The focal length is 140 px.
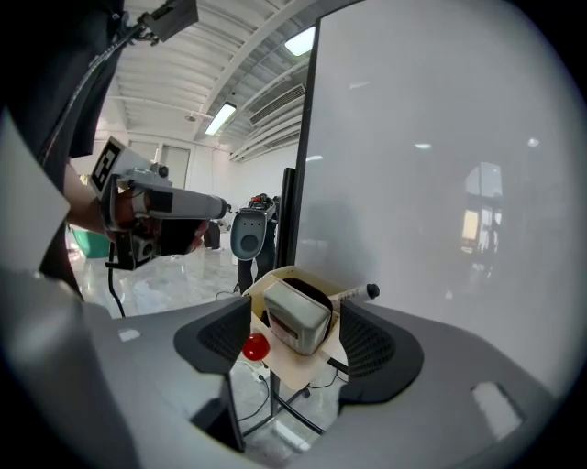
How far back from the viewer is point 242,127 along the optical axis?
2459 mm

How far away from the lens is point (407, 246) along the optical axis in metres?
0.130

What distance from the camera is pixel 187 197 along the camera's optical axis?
111 mm

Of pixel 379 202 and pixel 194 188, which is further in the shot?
pixel 194 188

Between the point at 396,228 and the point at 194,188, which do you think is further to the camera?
the point at 194,188

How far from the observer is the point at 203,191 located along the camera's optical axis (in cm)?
334.2

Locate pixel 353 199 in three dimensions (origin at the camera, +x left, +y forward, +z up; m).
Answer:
(-0.075, 0.170, 0.044)

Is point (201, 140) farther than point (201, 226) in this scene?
Yes

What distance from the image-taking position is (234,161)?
12.097ft

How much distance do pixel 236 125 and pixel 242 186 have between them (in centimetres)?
156.1

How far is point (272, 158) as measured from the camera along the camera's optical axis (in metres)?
2.780

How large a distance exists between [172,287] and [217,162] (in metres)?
3.321

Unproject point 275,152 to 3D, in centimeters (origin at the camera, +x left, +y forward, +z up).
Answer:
(43.4, 272.0, 172.4)

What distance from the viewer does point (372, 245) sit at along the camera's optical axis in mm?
157

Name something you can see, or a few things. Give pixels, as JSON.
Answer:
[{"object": "eraser", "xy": [296, 319]}, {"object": "marker", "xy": [353, 294]}]

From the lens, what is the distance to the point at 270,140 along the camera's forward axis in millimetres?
2371

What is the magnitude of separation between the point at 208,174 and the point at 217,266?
2.542m

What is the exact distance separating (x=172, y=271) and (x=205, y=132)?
285.7 cm
